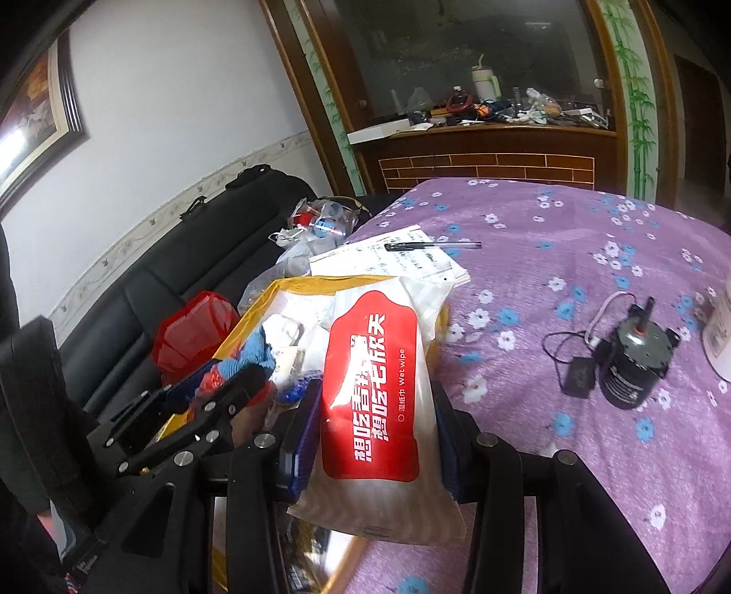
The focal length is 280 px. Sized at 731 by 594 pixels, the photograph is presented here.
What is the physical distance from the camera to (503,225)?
39.7 centimetres

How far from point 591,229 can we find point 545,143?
70.2cm

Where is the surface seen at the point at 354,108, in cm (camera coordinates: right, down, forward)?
(-9.2, -103.6, 113.8)

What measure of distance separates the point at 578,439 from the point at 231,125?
1.726 m

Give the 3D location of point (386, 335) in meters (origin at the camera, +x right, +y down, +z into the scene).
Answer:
(0.005, 0.008, 0.107)

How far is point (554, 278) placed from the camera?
0.932 ft

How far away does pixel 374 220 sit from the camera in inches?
20.41

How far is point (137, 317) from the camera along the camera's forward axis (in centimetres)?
78.0

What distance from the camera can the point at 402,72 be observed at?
0.972 m

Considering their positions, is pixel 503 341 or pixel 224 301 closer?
pixel 503 341

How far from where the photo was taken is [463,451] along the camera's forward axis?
0.242 feet

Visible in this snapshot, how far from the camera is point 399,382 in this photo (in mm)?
101

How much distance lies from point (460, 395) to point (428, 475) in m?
0.141

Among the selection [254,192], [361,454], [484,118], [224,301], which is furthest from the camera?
[254,192]

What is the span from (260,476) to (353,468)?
0.042 metres

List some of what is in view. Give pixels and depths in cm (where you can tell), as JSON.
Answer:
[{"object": "pen", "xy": [431, 245], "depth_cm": 39.7}, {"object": "red label", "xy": [370, 392], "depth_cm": 10.2}, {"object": "purple flowered tablecloth", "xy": [571, 237], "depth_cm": 32.6}, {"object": "cable", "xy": [559, 337]}]

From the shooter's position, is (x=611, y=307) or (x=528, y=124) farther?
(x=528, y=124)

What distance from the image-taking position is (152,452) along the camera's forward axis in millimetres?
89
